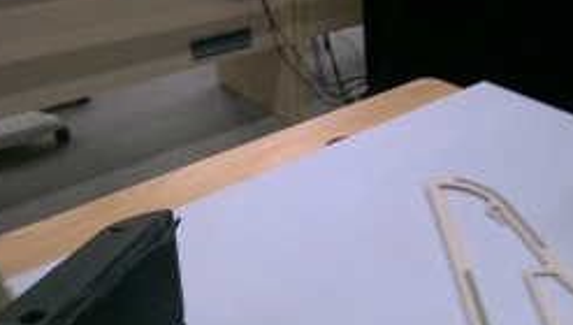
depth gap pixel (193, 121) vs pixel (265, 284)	158.2 cm
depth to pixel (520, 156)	52.9 cm
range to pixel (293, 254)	42.0 cm
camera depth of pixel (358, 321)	35.2 cm
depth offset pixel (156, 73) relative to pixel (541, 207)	109.9 cm
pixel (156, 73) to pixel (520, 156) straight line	122.4 cm
